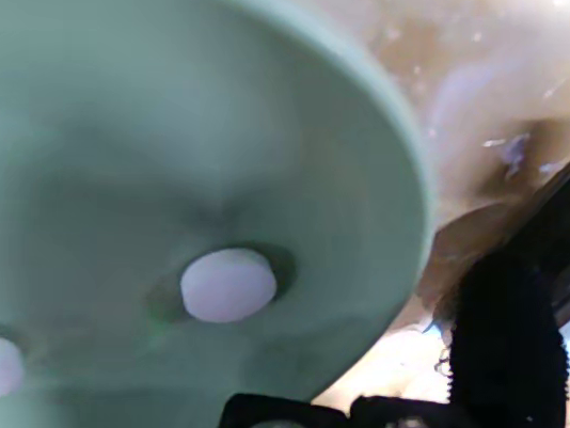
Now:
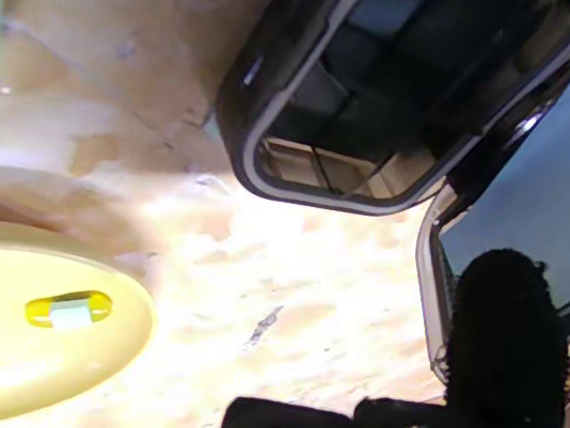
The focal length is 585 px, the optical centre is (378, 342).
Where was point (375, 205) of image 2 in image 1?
hidden
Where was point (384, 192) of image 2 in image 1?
hidden
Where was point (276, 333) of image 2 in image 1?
out of view
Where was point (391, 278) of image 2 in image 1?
hidden
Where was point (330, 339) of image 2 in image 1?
out of view
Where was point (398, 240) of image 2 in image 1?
hidden
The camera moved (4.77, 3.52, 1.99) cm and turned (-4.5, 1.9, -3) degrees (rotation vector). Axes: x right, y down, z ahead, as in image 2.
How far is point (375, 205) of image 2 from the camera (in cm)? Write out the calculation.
In image 1: hidden, so can't triangulate
Depth by eye ≈ 15.8 cm
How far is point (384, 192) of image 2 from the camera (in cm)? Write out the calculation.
In image 1: hidden, so can't triangulate
Depth by eye ≈ 15.7 cm
